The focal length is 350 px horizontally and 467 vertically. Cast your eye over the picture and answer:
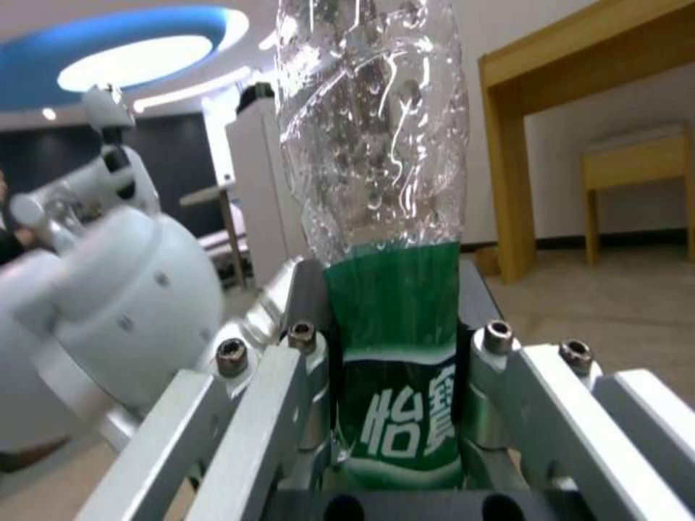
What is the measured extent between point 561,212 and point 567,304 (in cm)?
67.0

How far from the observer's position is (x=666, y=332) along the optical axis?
1013 mm

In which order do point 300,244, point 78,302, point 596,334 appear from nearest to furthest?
point 78,302 < point 596,334 < point 300,244

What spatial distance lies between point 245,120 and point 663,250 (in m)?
2.340

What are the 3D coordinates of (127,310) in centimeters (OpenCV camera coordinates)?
(-12.9, 2.2, 20.4)

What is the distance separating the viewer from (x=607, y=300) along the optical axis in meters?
1.266

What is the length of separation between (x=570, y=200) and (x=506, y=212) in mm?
444

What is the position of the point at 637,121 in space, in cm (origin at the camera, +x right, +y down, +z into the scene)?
(129.4, -46.9, 157.3)

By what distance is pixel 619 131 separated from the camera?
63.78 inches

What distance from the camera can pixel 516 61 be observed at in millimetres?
1443

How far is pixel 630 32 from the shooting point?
1254 millimetres

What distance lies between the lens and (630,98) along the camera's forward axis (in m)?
1.576

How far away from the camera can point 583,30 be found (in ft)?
4.197

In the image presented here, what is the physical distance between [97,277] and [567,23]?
161.1 centimetres

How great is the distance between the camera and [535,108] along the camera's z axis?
1.724 meters

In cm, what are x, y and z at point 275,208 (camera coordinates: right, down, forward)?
(-50.5, -26.7, 242.1)

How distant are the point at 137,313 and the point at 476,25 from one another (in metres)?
2.175

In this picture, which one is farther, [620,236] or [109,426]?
[620,236]

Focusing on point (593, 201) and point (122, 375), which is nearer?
point (122, 375)

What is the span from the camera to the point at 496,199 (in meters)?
1.650

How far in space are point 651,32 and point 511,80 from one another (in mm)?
461

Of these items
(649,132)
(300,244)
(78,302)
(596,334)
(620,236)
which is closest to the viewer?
(78,302)

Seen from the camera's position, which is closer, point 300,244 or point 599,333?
point 599,333
